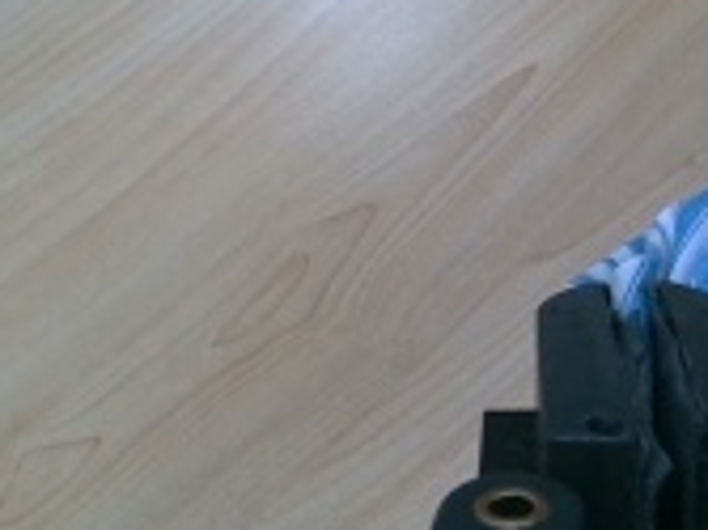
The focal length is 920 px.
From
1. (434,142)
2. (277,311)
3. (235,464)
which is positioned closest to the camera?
(235,464)

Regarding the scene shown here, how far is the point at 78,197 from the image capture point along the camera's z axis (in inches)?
11.89

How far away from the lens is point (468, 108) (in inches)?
11.50

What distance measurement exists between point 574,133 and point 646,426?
7.93 inches

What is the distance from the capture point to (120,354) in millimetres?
268

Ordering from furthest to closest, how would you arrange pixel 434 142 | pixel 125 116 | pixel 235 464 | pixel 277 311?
pixel 125 116
pixel 434 142
pixel 277 311
pixel 235 464

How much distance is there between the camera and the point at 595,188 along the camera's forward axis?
10.47 inches

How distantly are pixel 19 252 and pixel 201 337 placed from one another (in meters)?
0.067

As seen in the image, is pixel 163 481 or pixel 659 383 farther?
pixel 163 481

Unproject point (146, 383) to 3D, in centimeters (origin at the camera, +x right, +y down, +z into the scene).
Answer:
(-5.4, 3.2, 26.1)

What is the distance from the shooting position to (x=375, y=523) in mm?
226

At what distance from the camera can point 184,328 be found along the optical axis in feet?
0.879

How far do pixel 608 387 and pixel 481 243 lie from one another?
184mm

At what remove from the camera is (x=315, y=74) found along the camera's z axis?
0.312 metres

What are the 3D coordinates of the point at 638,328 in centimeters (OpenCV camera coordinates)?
(3.0, 0.7, 9.4)

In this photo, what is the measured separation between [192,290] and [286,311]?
29mm

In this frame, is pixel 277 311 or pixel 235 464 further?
pixel 277 311

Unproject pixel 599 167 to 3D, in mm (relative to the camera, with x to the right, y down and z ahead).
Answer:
(74, -29, 270)

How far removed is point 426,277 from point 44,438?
108mm

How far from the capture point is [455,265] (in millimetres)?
262

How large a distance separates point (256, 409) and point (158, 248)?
63 millimetres

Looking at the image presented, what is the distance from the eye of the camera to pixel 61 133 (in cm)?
31.8

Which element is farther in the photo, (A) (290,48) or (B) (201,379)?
(A) (290,48)
